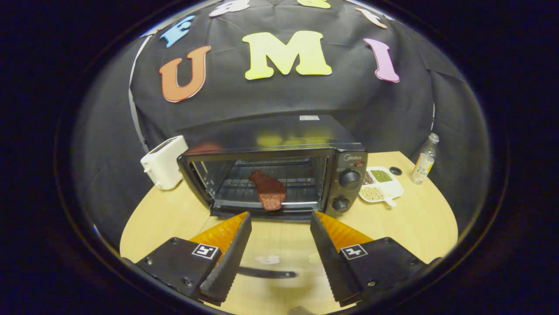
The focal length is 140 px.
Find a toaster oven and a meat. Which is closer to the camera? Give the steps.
Toaster oven: pixel (301, 149), depth ≈ 19.1 cm
Meat: pixel (270, 188), depth ≈ 30.0 cm
Compare the depths: 19.1 < 30.0
Answer: toaster oven
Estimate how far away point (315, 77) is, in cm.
47.0
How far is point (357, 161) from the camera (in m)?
0.193
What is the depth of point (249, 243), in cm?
23.8
